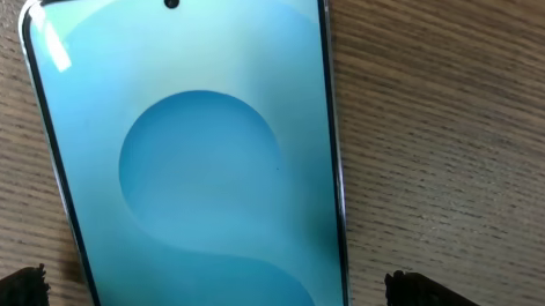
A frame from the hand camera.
Q1. Looking at this frame, how far are the fingertips from the phone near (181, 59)?
A1. 0.058m, roughly.

